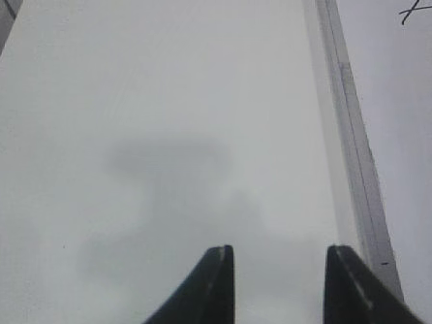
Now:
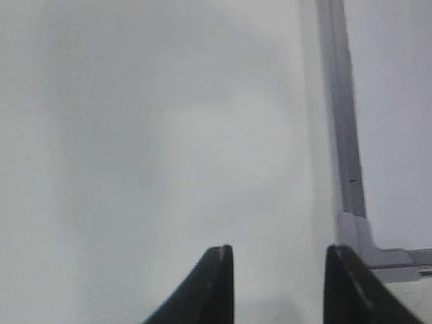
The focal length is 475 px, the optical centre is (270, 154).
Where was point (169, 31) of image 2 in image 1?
[204, 138]
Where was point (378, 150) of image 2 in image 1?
[407, 234]
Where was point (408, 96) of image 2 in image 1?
[431, 185]
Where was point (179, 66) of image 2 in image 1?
[212, 165]
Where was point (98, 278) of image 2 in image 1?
out of view
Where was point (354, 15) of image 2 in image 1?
[372, 121]
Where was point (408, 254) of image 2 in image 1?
out of view
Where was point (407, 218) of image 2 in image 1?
out of view
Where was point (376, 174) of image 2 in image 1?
[408, 257]
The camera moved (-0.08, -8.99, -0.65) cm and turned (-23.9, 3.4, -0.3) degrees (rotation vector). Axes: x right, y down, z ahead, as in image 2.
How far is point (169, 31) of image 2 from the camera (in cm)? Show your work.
Same point in image 1: (204, 138)
Lens distortion: small
With the camera's turn undone = (204, 138) rotated by (23.9, -3.4, 0.3) degrees = (166, -78)
Disparity in y = -78 - 31 = -109 px
Pixels from centre = -78 - 154 = -232 px
Depth = (focal length * move down - pixels from centre * move ahead) / disparity = (475 * (-8.99) - (-232) * (-0.65)) / (-109) = (-4270.25 - 150.8) / (-109) = -4421.05 / (-109) = 40.6 cm
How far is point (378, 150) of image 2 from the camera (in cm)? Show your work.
Same point in image 1: (407, 234)
Lens distortion: small
With the camera's turn undone = (407, 234) rotated by (23.9, -3.4, 0.3) degrees = (379, 33)
Disparity in y = 33 - 150 = -117 px
Pixels from centre = 33 - 154 = -121 px
Depth = (focal length * move down - pixels from centre * move ahead) / disparity = (475 * (-8.99) - (-121) * (-0.65)) / (-117) = (-4270.25 - 78.65) / (-117) = -4348.9 / (-117) = 37.2 cm
